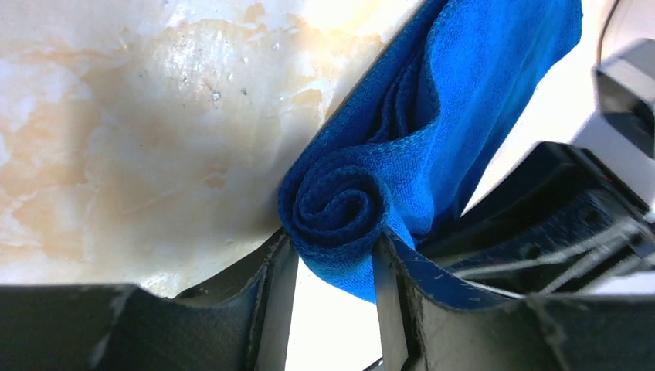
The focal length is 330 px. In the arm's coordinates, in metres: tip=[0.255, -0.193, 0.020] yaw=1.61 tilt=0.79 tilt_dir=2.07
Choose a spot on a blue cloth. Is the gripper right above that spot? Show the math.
Blue cloth: at (388, 169)
Where the gripper would land: (333, 228)
Error right in the picture ≈ 0.017 m
Error up in the picture ≈ 0.029 m
Picture right, in the arm's axes = (cos(yaw), sin(yaw)) = (cos(1.61), sin(1.61)) = (-0.039, 0.999)
Picture up, in the arm's axes = (-sin(yaw), cos(yaw)) = (-0.999, -0.039)
Move = error right · picture right + error up · picture up = 0.017 · (-0.039, 0.999) + 0.029 · (-0.999, -0.039) = (-0.030, 0.016) m
Target = tip + move = (0.255, -0.193) + (-0.030, 0.016) = (0.225, -0.177) m
Distance to move = √((-0.030)² + 0.016²) = 0.034 m
Lined up (within 0.02 m)? 0.034 ≥ 0.02, so no
